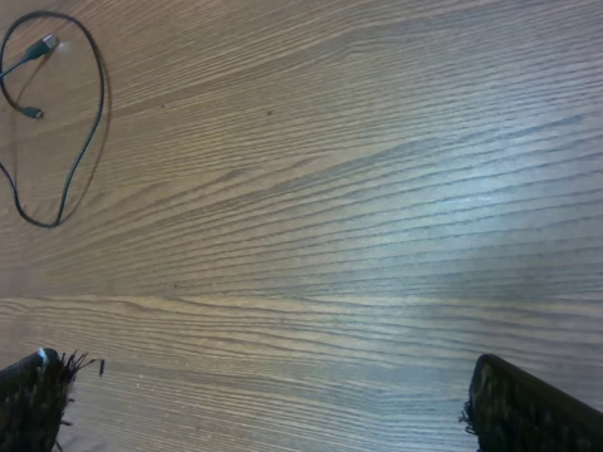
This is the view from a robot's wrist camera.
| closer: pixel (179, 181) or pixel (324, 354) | pixel (324, 354) |
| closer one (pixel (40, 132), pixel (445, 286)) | pixel (445, 286) |
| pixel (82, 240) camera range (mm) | 466 |
